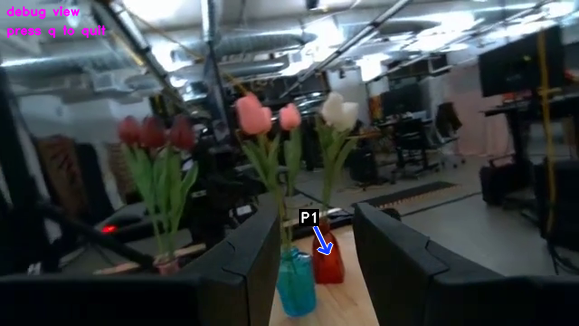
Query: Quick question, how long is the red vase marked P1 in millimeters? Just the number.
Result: 116
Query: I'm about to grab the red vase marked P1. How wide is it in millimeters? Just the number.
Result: 49
